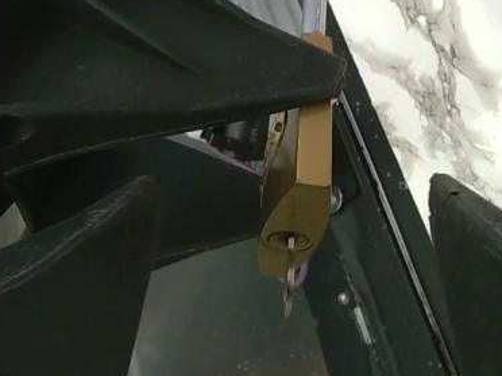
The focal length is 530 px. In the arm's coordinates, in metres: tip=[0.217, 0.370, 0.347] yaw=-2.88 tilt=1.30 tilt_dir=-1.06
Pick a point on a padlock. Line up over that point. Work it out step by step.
Padlock: at (309, 151)
Where the gripper would land: (293, 183)
Error right in the picture ≈ 0.018 m
Error up in the picture ≈ 0.003 m
Picture right, in the arm's axes = (cos(yaw), sin(yaw)) = (cos(-2.88), sin(-2.88)) = (-0.966, -0.259)
Picture up, in the arm's axes = (-sin(yaw), cos(yaw)) = (0.259, -0.966)
Move = error right * picture right + error up * picture up = 0.018 * (-0.966, -0.259) + 0.003 * (0.259, -0.966) = (-0.017, -0.008) m
Target = tip + move = (0.217, 0.370) + (-0.017, -0.008) = (0.200, 0.362) m
Distance to move = sqrt((-0.017)^2 + (-0.008)^2) = 0.019 m
Lined up before moving (within 0.02 m)? 0.019 < 0.02, so yes
